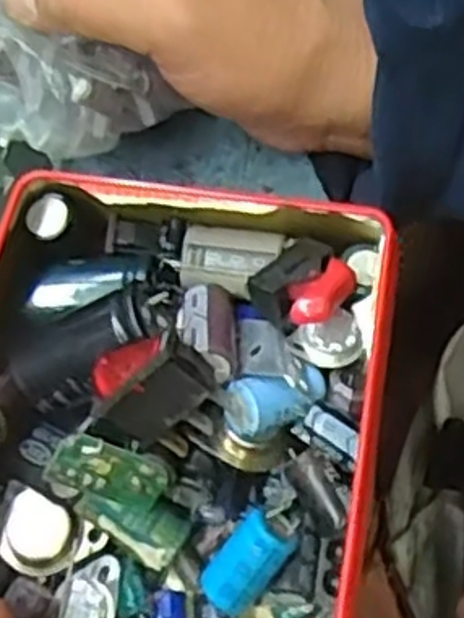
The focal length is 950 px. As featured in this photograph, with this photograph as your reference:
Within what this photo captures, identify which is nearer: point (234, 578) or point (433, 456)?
point (234, 578)

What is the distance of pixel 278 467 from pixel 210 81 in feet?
0.40

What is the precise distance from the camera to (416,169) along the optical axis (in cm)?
31.0

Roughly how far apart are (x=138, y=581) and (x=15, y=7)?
0.18 metres

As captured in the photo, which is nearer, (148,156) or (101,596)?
(101,596)

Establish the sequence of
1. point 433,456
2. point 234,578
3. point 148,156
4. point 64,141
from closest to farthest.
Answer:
1. point 234,578
2. point 64,141
3. point 148,156
4. point 433,456

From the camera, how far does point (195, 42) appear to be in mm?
287

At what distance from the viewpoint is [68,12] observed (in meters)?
0.29

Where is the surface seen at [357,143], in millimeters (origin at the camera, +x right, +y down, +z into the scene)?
(46, -60, 341)

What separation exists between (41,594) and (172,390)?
0.226ft

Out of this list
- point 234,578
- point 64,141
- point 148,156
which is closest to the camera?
point 234,578

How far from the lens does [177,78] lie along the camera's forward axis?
30.2cm

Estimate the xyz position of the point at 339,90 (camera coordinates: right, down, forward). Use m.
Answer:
(0.036, -0.074, 0.313)

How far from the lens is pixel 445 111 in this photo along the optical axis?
0.30 meters

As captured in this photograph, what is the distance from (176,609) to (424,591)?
0.600 feet

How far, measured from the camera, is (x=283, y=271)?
279 mm

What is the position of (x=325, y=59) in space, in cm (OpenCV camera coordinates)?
(3.0, -8.2, 30.3)

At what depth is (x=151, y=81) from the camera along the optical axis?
0.32 meters

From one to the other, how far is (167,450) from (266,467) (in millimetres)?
30

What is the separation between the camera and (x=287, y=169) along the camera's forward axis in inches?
14.06

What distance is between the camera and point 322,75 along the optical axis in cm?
30.6

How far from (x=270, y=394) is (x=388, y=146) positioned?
0.09 metres

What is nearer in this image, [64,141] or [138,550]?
[138,550]
